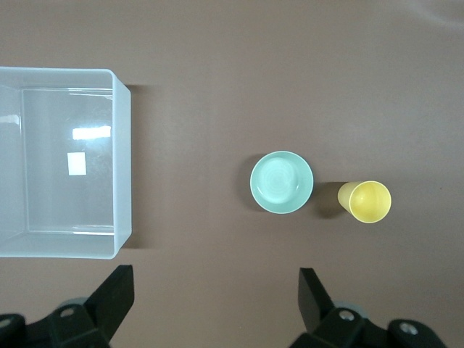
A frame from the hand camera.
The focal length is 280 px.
gripper line-up move for the mint green bowl at x=282, y=181: right by 10.8 cm, up by 1.7 cm
claw tip to the yellow cup at x=368, y=201 distance: 44.4 cm
the mint green bowl at x=282, y=181 distance along gripper axis: 41.7 cm
